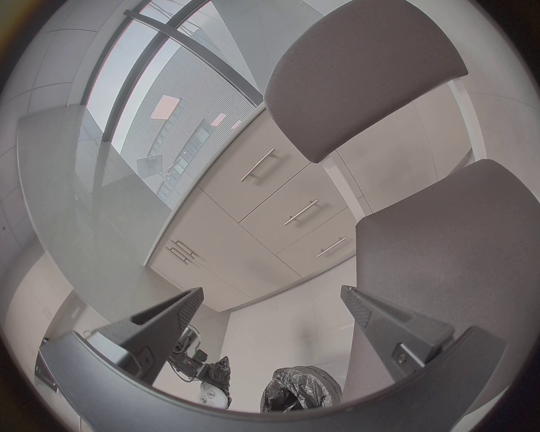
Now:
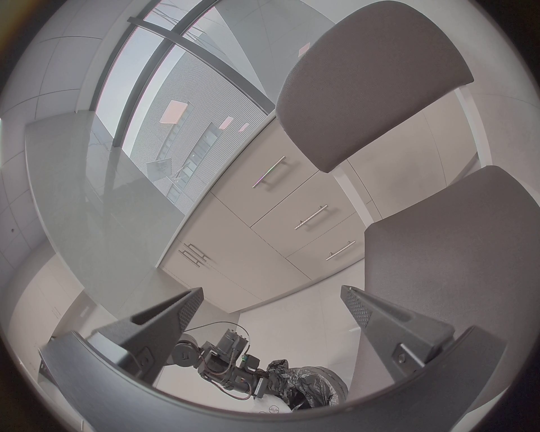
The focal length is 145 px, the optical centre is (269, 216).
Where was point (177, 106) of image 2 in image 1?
[169, 101]
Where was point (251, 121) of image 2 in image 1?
[243, 118]
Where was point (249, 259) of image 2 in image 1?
[237, 256]
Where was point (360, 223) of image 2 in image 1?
[351, 218]
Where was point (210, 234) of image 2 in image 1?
[198, 230]
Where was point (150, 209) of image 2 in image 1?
[138, 206]
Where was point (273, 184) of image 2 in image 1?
[262, 177]
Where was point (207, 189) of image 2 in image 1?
[194, 183]
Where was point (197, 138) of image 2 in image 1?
[187, 133]
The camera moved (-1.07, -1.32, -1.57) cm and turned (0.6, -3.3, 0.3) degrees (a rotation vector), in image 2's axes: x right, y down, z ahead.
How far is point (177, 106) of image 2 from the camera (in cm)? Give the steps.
In image 1: (169, 101)
Lens distortion: too large to triangulate
Depth by eye ≈ 78.1 cm
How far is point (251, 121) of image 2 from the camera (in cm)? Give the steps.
In image 1: (243, 118)
Lens distortion: too large to triangulate
Depth by eye ≈ 83.2 cm
